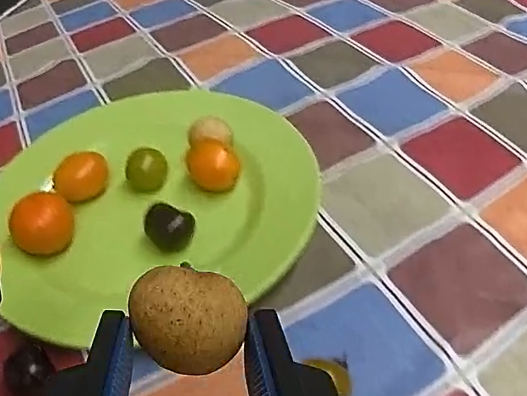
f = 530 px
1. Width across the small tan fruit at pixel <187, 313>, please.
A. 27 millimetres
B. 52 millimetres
A
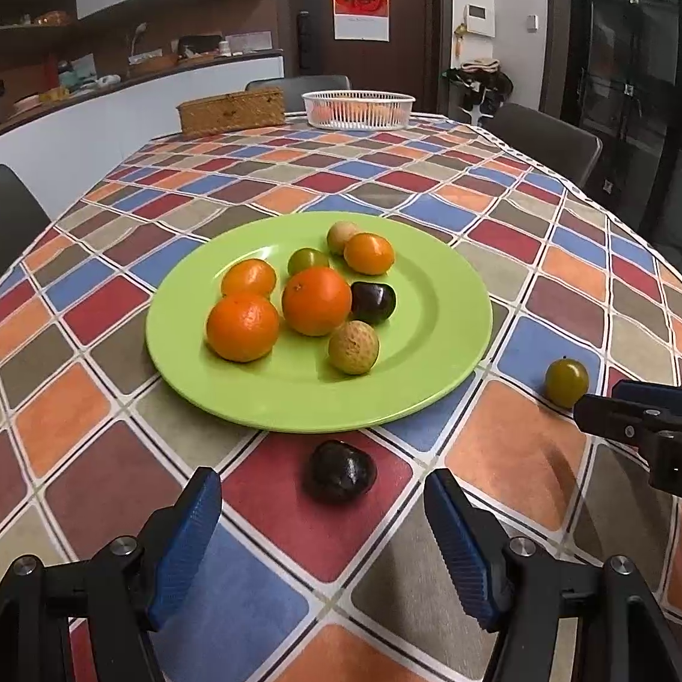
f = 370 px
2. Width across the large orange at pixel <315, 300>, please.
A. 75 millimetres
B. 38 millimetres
B
